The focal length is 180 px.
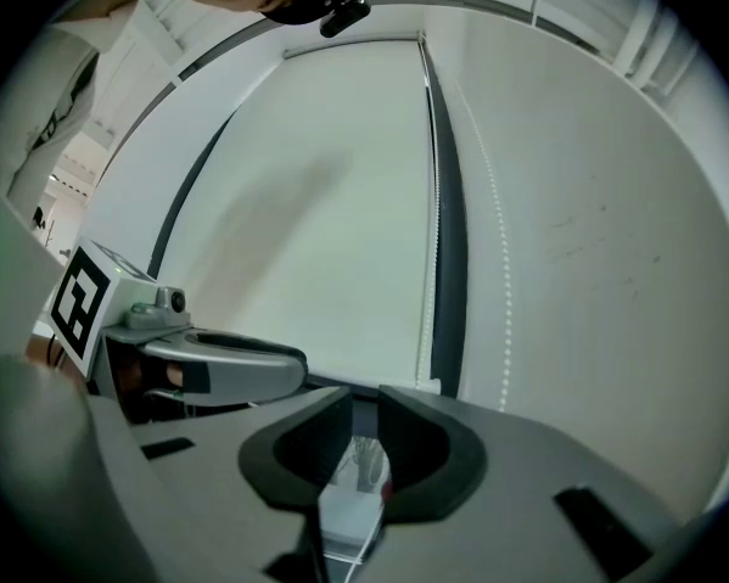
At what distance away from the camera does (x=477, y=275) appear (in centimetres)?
19.6

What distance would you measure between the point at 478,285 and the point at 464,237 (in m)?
0.07

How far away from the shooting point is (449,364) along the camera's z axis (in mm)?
196

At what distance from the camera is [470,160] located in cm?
22.1

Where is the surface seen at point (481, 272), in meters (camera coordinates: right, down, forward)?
(0.133, -0.023, 0.188)

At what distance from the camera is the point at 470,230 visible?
0.724ft

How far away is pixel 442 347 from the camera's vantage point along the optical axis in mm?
203

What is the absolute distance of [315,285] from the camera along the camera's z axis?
0.854 ft

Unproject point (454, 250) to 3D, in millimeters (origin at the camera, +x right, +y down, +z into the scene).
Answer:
(118, -55, 224)

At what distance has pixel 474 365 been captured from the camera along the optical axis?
171 millimetres

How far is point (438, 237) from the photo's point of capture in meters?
0.25

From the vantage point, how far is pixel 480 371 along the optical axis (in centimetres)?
15.8

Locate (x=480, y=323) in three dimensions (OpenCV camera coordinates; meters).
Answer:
(0.124, 0.034, 0.177)
